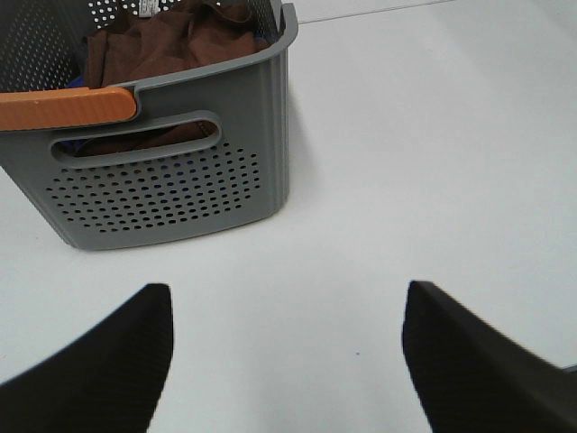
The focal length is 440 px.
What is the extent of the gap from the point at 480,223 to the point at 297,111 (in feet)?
0.83

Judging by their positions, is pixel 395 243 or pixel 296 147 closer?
pixel 395 243

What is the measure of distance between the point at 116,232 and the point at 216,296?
10.8 centimetres

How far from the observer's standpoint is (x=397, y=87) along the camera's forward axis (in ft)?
1.93

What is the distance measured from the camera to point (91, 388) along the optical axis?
0.07 m

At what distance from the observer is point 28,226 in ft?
1.51

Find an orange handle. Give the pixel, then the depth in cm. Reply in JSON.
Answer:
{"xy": [63, 107], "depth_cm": 28.4}

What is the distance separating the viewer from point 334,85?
597 mm

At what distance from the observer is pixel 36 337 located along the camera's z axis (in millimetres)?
383

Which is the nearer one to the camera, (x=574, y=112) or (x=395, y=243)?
(x=395, y=243)

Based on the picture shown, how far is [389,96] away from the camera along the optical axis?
0.58 m

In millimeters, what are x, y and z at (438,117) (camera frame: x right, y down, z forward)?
(185, -96, 545)

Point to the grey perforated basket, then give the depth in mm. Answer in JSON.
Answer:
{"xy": [172, 193], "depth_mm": 377}

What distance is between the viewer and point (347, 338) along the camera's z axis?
0.37m

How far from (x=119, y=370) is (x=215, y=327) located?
0.31 meters

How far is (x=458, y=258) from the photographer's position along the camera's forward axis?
1.364ft

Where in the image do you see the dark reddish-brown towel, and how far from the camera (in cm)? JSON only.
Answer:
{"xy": [172, 41], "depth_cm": 47.0}

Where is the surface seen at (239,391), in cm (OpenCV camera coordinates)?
(-3.7, 15.1, 34.7)

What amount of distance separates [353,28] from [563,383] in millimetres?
683

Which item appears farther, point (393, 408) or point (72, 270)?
point (72, 270)
